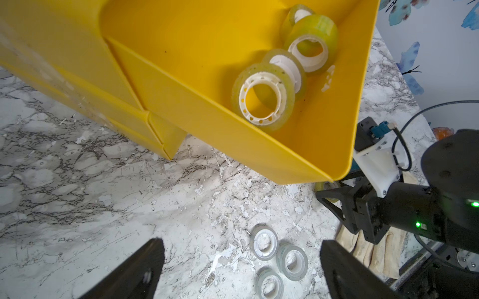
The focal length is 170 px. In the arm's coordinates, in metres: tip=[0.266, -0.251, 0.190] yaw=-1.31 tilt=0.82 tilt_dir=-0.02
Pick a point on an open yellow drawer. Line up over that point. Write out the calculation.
Open yellow drawer: at (258, 145)
Spot straight below the gripper: (209, 223)
Gap right in the image ≈ 0.004 m
Gap up in the image ≈ 0.051 m
Image right, in the arm's axes = (cos(yaw), sin(yaw)) = (cos(-1.31), sin(-1.31)) = (0.258, -0.966)
Image up, in the arm's axes = (-sin(yaw), cos(yaw)) = (0.966, 0.258)
Move = gap right · image right + gap up · image up = 0.004 · (0.258, -0.966) + 0.051 · (0.966, 0.258) = (0.050, 0.009) m
Goal = tip + move = (0.266, -0.251) + (0.050, 0.009) = (0.316, -0.242) m
Length of the move = √(0.050² + 0.009²) = 0.051 m
Already lined up (within 0.02 m)? 0.051 ≥ 0.02, so no
